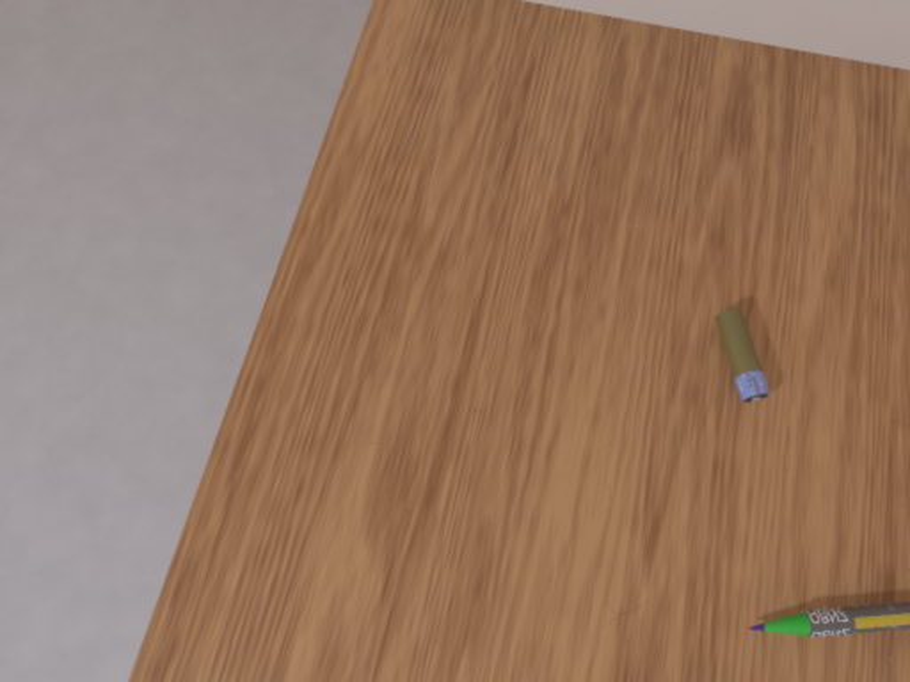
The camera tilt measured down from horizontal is 69°.
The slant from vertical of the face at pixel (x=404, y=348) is 90°.
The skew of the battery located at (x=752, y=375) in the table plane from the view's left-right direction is 80°.
